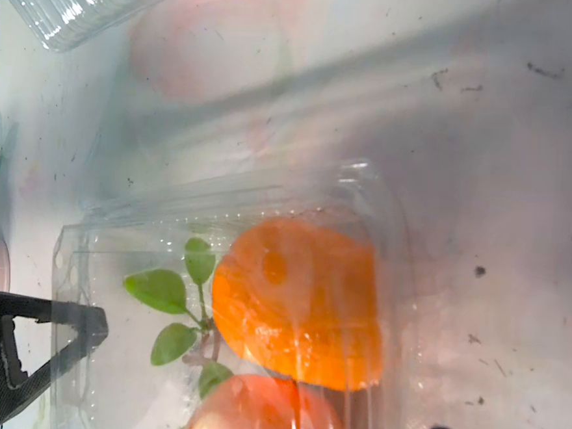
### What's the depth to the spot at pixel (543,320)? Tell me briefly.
Around 5.6 inches.

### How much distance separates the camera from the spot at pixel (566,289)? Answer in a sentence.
That's 5.5 inches.

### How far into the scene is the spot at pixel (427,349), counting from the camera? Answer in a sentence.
It's roughly 6.4 inches from the lens.

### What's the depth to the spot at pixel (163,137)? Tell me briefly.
Estimated at 10.8 inches.

